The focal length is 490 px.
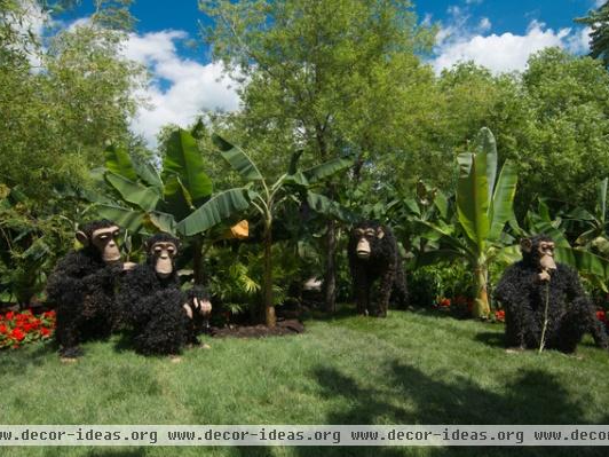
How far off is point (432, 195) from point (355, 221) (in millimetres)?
2912

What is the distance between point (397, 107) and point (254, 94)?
106 inches

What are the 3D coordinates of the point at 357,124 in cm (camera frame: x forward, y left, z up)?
(825, -90, 176)

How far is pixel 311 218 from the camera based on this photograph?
842 centimetres

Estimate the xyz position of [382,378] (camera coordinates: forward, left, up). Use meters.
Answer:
(4.99, -0.80, -1.54)

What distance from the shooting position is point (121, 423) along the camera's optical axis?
3845 mm

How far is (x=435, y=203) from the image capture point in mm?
9654

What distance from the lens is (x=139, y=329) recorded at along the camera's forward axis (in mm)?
5763

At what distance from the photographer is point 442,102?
9.52 m

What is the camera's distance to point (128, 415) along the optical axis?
13.1ft

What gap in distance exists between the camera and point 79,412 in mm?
4065

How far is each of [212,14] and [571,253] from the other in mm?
7888

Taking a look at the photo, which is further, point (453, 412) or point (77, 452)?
point (453, 412)

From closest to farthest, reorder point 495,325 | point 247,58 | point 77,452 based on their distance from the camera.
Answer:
1. point 77,452
2. point 495,325
3. point 247,58

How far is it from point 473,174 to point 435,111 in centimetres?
280

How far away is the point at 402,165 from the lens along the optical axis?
30.7ft

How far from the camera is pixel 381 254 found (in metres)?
8.06

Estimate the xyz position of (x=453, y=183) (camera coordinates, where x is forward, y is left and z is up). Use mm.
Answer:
(11776, -3626, 1084)

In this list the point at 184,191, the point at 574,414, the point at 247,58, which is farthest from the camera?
the point at 247,58

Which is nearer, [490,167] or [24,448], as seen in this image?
[24,448]

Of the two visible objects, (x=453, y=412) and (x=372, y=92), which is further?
(x=372, y=92)

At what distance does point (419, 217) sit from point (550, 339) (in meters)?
4.34

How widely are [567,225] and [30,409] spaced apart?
9.99m
